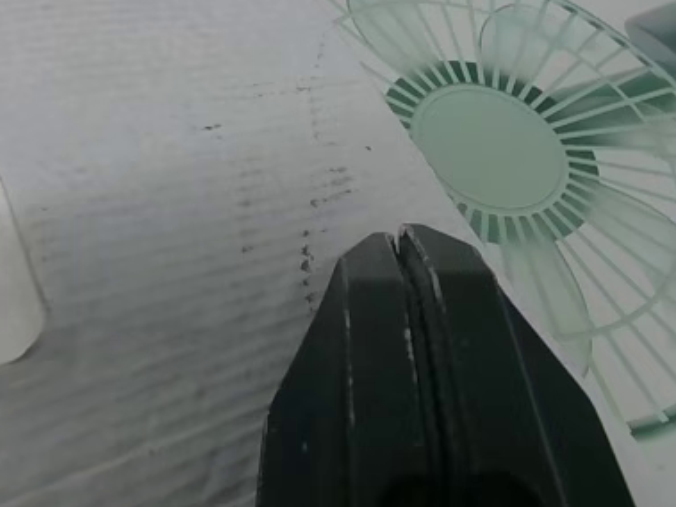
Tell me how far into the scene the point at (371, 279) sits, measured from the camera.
In camera coordinates, the point at (371, 279) has a depth of 0.077 m.

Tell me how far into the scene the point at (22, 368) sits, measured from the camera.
In camera coordinates, the point at (22, 368) has a depth of 0.084 m.

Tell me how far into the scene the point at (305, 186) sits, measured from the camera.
In camera coordinates, the point at (305, 186) has a depth of 0.109 m.

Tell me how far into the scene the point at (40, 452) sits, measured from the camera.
In camera coordinates, the point at (40, 452) has a depth of 0.081 m.

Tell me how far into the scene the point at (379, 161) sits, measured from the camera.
In camera coordinates, the point at (379, 161) has a depth of 0.115 m.

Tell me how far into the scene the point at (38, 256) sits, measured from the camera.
In camera coordinates, the point at (38, 256) has a depth of 0.089 m.

